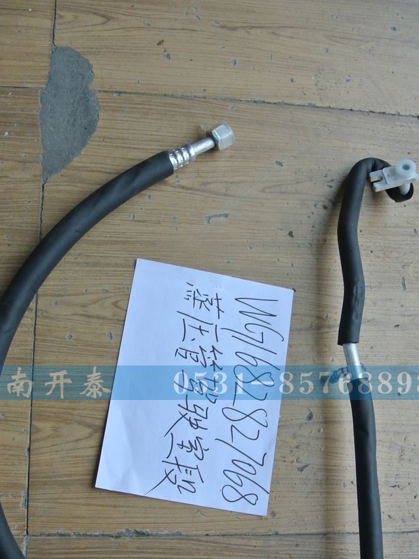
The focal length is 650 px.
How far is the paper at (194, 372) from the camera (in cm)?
81.8
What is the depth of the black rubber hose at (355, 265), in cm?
85.6
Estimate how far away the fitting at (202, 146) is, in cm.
87.1
